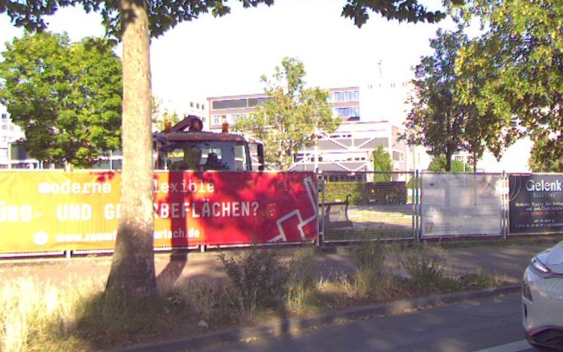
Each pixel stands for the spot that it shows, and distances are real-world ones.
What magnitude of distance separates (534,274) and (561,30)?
1592 cm

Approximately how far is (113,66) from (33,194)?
21.9 m

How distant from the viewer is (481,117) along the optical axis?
23.0 metres

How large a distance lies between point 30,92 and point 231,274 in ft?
96.2

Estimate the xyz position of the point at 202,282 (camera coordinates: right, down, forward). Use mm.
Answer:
(-1079, 1388, 9172)

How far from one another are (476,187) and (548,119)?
8.33 meters

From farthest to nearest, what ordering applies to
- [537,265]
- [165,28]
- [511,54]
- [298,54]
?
1. [298,54]
2. [511,54]
3. [165,28]
4. [537,265]

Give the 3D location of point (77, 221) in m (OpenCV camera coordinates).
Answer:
(-3.73, 0.80, 12.33)

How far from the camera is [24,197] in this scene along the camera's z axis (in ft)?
39.2

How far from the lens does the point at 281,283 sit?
8793 mm

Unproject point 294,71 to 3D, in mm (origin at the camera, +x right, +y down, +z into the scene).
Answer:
(678, -5348, 35828)

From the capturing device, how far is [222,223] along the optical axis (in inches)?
530

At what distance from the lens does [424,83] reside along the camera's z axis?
33471mm

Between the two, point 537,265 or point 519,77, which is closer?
point 537,265

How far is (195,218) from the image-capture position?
13190 millimetres

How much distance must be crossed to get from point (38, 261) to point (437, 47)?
25.8m

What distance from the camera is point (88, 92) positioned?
36122 millimetres

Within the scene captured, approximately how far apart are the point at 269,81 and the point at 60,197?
25858 mm

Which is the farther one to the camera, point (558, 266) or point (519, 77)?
point (519, 77)

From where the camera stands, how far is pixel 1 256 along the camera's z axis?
13.7 metres

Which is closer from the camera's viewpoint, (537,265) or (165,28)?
(537,265)

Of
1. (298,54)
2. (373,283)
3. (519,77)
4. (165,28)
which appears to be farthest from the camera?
(298,54)

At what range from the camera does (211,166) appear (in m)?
13.4
